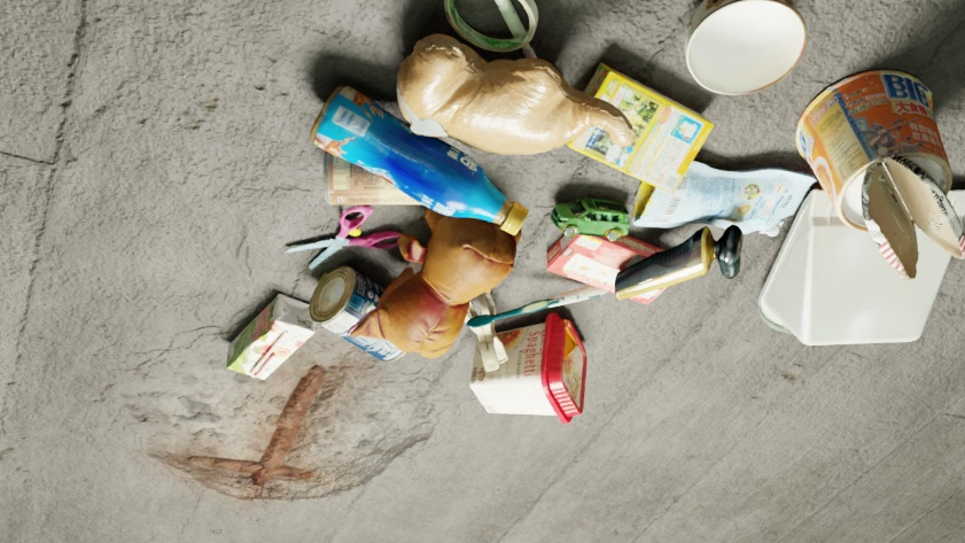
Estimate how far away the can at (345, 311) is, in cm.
122.4
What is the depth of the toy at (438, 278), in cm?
116.9
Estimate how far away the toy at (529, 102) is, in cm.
99.2
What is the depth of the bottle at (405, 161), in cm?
102.1
